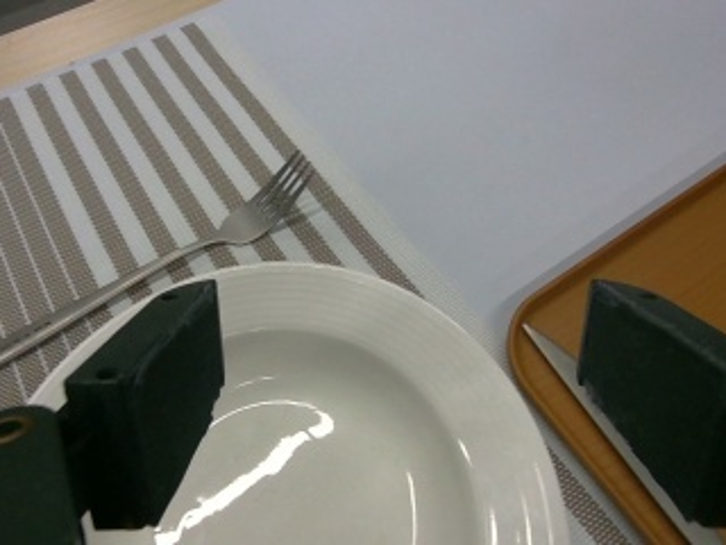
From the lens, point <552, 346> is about 234 mm away.
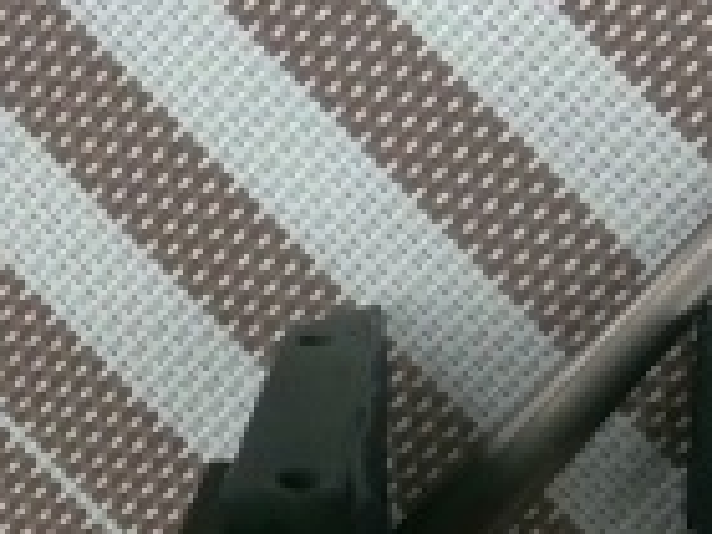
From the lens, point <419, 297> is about 111 mm away.
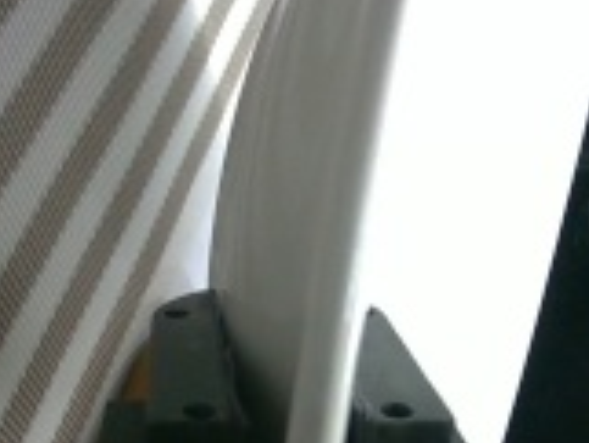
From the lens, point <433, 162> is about 197 mm away.
